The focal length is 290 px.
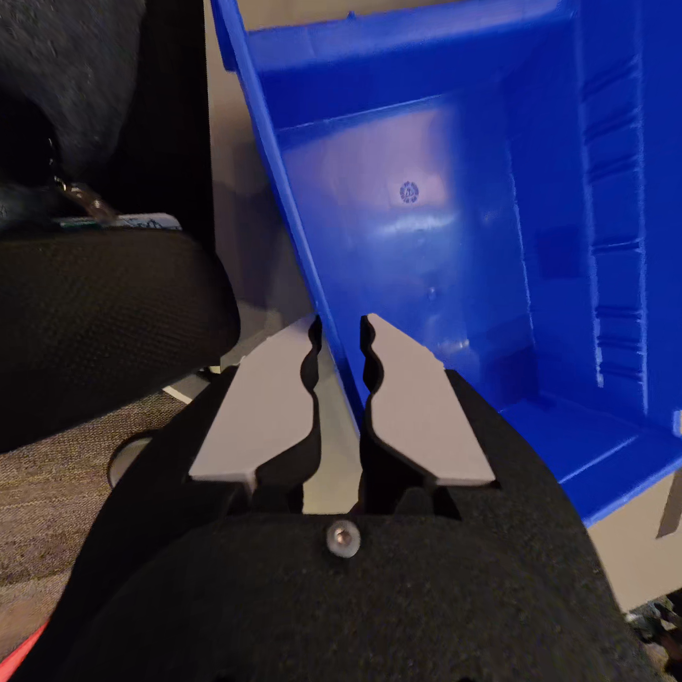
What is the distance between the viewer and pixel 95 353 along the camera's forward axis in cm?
13.5

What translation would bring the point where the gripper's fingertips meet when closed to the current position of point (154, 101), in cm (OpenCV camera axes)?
(-11.7, -13.9, 3.6)

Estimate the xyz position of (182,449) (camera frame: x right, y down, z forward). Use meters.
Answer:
(-0.037, 0.025, 0.067)

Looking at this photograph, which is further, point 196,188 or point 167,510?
point 196,188

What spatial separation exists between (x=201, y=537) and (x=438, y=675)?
0.039 meters

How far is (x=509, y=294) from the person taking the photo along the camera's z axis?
9.60 inches

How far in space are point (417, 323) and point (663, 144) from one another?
0.161 m

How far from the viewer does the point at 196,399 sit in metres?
0.081

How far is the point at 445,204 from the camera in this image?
0.702ft

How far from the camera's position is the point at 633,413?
21.2 centimetres

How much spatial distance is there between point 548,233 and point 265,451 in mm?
258

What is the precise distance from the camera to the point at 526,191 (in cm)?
22.3

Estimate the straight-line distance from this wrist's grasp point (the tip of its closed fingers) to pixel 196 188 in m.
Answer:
0.147

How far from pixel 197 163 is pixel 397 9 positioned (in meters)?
0.163

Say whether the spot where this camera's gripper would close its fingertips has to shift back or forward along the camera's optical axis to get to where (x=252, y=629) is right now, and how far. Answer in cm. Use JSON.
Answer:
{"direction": "back", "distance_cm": 10.3}

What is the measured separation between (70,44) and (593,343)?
347mm

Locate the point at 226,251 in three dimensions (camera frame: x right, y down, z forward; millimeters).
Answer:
(-72, -57, 181)

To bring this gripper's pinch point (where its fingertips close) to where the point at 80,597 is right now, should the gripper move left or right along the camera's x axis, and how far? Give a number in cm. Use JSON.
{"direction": "left", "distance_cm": 4.2}

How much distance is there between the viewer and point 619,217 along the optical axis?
180 millimetres

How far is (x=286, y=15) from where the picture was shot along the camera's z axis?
16.7 cm

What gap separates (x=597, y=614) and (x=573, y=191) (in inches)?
9.52

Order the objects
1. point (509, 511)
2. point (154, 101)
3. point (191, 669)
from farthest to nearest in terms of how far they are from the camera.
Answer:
point (154, 101), point (509, 511), point (191, 669)

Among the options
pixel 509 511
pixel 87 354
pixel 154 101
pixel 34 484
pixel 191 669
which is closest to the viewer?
pixel 191 669

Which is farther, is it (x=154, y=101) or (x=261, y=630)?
(x=154, y=101)

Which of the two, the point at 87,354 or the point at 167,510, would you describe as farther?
the point at 87,354

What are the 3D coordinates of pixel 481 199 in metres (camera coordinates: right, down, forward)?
(0.109, -0.110, 0.222)

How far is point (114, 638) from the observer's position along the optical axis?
1.52 inches
